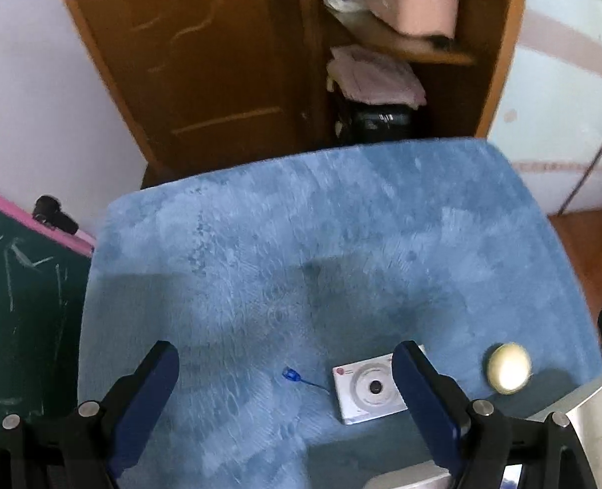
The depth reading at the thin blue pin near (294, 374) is 27 centimetres.
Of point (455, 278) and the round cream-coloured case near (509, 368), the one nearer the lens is the round cream-coloured case near (509, 368).
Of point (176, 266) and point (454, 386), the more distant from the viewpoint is point (176, 266).
